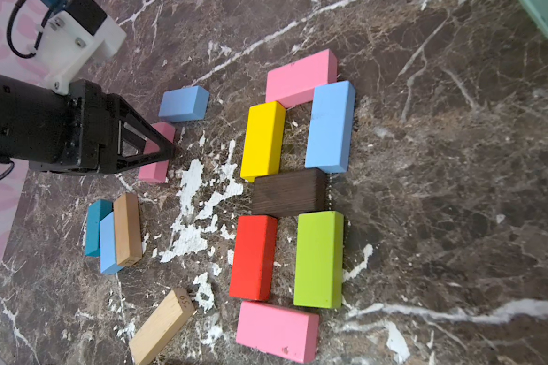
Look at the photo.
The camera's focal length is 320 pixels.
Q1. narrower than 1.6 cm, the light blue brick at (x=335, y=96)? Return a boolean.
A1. False

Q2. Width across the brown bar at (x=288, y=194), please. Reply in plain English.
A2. The physical width of the brown bar at (x=288, y=194) comes out to 3.2 cm.

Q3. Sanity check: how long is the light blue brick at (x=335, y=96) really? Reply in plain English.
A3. The overall length of the light blue brick at (x=335, y=96) works out to 6.3 cm.

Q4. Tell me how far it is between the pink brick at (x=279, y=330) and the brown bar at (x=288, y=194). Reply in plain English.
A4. The pink brick at (x=279, y=330) and the brown bar at (x=288, y=194) sit about 9.1 cm from each other.

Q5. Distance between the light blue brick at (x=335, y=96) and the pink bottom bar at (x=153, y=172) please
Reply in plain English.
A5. The Euclidean distance from the light blue brick at (x=335, y=96) to the pink bottom bar at (x=153, y=172) measures 21.7 cm.

